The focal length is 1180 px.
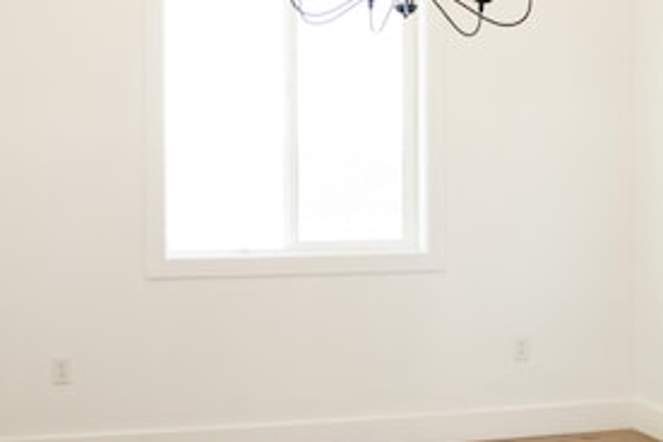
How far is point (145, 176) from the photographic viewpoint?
5375 mm

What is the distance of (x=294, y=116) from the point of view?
5.56 meters

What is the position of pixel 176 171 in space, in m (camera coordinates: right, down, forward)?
(-0.71, -0.23, 5.50)

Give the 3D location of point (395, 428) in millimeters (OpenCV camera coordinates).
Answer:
(305, 981, 5603)

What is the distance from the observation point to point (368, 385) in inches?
221

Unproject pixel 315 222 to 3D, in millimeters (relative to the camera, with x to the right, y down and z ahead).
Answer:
(-71, 4, 5626)

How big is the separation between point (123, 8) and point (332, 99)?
3.44 ft

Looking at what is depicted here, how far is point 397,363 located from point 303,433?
55cm

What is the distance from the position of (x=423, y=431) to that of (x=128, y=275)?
157cm

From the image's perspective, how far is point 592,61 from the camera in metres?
5.79

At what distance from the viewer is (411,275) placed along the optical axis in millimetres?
5637

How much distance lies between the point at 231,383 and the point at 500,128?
1764mm

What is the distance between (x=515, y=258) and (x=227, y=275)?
1.41 meters

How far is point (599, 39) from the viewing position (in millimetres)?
5799

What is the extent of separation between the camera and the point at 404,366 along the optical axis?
5.64 metres

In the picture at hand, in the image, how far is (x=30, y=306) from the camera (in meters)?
5.29

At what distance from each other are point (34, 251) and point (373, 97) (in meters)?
1.70

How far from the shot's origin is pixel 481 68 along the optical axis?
5.67 metres
